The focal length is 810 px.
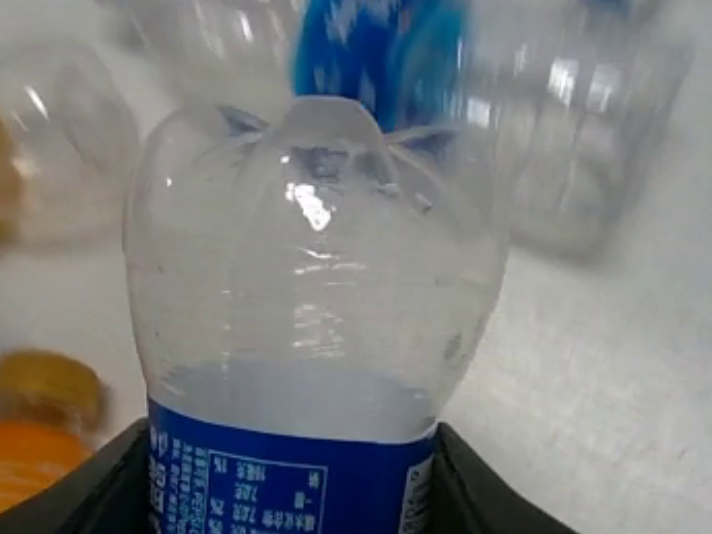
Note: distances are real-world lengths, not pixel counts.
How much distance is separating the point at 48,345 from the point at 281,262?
220mm

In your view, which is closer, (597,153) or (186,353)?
(186,353)

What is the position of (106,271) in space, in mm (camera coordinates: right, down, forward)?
(-101, 2, 327)

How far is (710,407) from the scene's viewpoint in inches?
10.59

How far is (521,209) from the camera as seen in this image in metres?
0.30

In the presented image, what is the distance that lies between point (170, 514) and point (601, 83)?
0.20 metres

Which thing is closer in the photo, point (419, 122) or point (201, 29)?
point (419, 122)

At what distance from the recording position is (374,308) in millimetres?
136

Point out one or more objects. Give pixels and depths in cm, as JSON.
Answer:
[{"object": "long bottle", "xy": [391, 52], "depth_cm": 26.5}, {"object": "gripped bottle", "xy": [289, 528], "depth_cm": 11.1}, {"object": "squat bottle", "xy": [9, 452], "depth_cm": 25.4}]

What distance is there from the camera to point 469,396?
0.932 ft

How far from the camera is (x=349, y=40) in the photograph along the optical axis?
0.27 m

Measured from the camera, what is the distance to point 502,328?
29.0 cm

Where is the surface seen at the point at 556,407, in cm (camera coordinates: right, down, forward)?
(6.9, 4.9, 27.8)

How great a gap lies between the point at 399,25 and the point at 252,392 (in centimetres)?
17.5

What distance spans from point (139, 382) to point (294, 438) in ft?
0.69

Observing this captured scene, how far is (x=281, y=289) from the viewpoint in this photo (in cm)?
13.3

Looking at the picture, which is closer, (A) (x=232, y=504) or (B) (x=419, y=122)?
(A) (x=232, y=504)

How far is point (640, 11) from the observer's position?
304 mm
